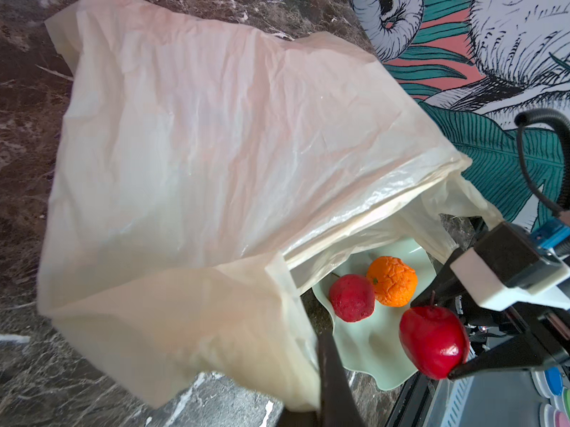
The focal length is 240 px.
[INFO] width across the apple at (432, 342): 5 cm
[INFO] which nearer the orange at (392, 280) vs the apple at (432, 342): the apple
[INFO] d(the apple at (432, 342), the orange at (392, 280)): 14 cm
